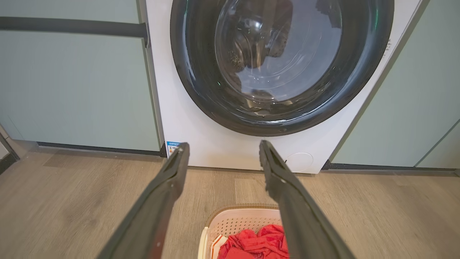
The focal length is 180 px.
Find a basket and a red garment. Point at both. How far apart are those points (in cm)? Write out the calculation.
Basket: at (234, 218), depth ≈ 44.5 cm
Red garment: at (264, 245), depth ≈ 43.7 cm
Gap in the image plane ≈ 10.0 cm
Depth gap = 44.5 − 43.7 = 0.8 cm
Distance = √(gap in the image plane² + depth gap²) = √(10.0² + 0.8²) = 10.0 cm
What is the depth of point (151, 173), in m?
0.68
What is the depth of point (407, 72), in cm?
48.3
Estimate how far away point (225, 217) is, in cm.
43.6
